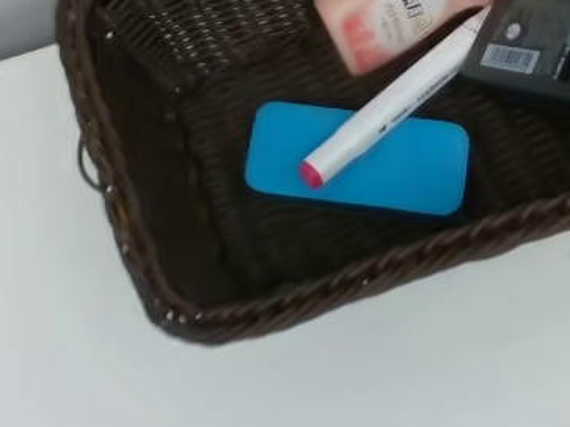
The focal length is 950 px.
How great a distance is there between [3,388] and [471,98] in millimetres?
279

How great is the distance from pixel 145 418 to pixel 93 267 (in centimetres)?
8.1

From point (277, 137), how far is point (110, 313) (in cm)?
12.3

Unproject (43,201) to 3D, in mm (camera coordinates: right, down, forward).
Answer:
(-126, -6, 495)

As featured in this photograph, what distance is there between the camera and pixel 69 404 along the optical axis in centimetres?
47.7

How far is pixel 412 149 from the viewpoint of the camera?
459 mm

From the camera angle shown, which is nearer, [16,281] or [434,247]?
[434,247]

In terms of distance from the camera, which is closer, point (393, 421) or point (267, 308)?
point (267, 308)

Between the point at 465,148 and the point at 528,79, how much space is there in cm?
4.6

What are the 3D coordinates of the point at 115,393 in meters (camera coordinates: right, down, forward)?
(-0.085, 0.090, 0.476)

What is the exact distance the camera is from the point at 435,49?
466 millimetres

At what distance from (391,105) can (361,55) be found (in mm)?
31

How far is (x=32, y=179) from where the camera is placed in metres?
0.498

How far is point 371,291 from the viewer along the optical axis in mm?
380

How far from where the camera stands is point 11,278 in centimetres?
49.1

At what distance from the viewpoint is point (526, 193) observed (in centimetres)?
47.6

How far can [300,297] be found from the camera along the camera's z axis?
1.248 ft

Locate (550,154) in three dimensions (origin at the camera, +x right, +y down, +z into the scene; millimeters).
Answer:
(131, -29, 476)

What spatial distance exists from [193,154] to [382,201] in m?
0.107

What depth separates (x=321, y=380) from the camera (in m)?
0.466

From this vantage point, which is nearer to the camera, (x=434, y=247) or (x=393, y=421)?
(x=434, y=247)
